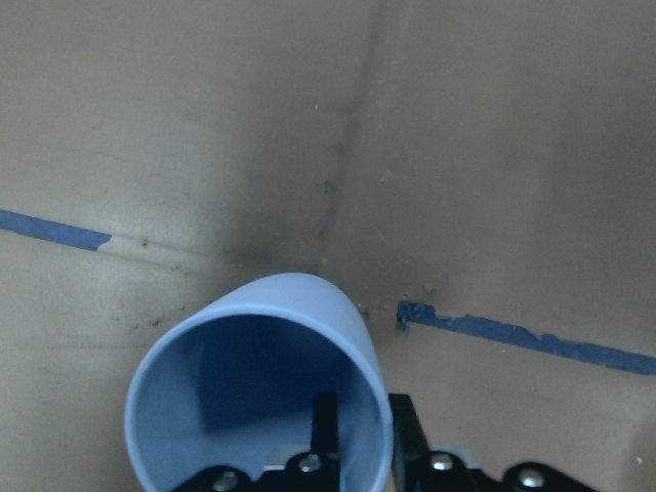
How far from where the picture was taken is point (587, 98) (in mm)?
227

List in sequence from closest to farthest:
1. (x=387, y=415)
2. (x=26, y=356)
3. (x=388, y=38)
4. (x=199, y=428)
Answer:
(x=387, y=415) < (x=199, y=428) < (x=388, y=38) < (x=26, y=356)

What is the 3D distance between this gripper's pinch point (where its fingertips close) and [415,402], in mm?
94

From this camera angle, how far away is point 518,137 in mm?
229

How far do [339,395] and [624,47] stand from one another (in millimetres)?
210

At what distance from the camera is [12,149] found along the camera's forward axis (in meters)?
0.231

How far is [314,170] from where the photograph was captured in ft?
0.760

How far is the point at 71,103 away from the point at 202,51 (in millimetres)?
68

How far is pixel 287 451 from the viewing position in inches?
5.13

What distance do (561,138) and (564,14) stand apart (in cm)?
5.7

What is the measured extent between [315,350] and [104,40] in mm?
181

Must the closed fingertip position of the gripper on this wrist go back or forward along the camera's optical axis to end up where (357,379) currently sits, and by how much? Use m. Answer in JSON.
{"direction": "forward", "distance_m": 0.040}

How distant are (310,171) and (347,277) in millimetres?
56

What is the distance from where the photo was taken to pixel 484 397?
246 millimetres

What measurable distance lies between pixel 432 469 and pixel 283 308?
5.8 cm

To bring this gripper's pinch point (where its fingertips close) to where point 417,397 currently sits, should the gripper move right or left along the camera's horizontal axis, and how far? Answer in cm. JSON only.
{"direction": "right", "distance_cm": 3.2}

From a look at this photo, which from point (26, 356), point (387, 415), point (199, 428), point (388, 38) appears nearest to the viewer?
point (387, 415)

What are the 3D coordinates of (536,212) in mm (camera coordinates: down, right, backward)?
(-16, 101, -234)

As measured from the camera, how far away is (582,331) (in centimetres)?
24.1

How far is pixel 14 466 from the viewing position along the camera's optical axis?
0.827 feet

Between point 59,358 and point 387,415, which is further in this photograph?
point 59,358

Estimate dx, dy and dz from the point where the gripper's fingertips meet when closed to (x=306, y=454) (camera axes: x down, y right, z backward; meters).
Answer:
(-0.003, -0.019, 0.036)

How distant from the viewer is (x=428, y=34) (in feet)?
0.733

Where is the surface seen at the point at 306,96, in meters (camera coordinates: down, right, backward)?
(-0.071, -0.012, -0.227)

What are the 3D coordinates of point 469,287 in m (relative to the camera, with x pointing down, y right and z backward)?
(0.021, 0.069, -0.239)

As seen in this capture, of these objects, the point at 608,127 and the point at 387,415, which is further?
the point at 608,127

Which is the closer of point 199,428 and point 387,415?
point 387,415
